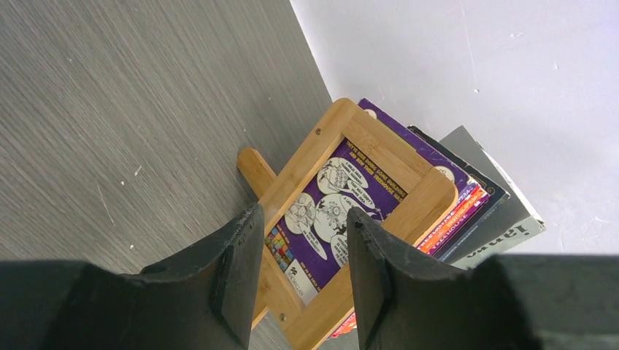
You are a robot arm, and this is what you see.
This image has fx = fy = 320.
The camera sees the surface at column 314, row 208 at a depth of 313 millimeters.
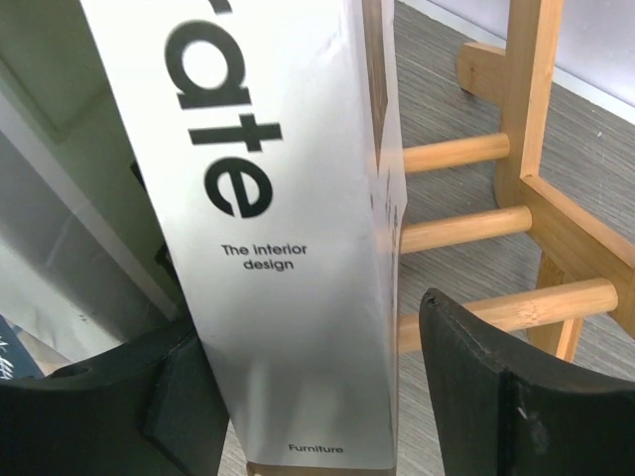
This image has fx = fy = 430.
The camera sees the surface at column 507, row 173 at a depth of 252 millimeters.
